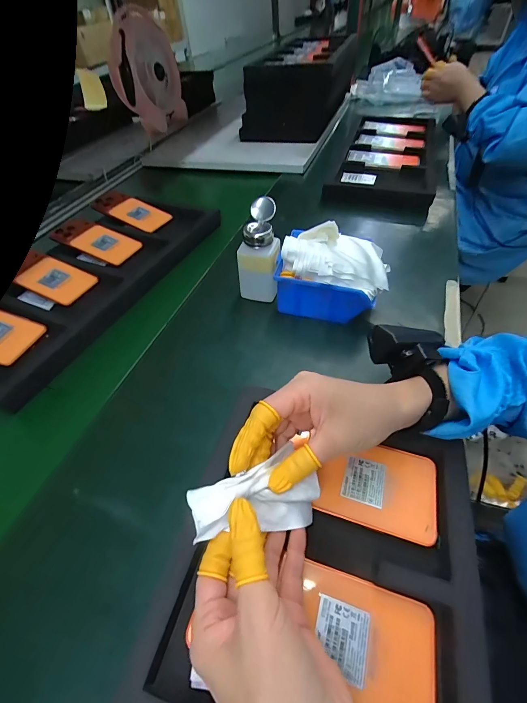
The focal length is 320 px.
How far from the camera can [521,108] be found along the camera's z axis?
64.5 centimetres

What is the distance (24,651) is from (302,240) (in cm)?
47.9

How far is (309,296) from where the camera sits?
42.0 cm

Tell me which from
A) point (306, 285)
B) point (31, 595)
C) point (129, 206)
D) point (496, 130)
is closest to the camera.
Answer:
point (31, 595)

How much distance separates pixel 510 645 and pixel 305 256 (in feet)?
1.344

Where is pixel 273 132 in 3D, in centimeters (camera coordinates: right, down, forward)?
(2.6, -54.5, 80.4)

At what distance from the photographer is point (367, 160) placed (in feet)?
2.336

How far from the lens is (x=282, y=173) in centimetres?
74.3

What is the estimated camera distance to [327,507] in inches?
10.93

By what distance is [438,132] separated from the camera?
29.85 inches

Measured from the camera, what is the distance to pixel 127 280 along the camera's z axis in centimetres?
48.8

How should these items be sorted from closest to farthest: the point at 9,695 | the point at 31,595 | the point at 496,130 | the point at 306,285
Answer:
the point at 9,695 → the point at 31,595 → the point at 306,285 → the point at 496,130

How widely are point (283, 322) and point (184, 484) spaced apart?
248mm

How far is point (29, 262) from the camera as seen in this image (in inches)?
20.49

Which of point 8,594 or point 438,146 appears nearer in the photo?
point 8,594

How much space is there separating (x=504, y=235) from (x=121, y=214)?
951mm

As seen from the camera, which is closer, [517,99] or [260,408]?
[260,408]

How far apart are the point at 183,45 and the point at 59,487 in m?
2.789

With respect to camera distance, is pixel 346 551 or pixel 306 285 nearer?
pixel 346 551

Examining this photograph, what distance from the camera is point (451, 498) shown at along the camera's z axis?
0.269 metres

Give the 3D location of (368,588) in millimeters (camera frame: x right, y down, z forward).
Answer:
(77, 175, 238)

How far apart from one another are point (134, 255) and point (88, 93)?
2.677ft

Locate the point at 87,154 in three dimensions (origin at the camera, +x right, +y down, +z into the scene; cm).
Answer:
(-45.0, -50.5, 82.7)
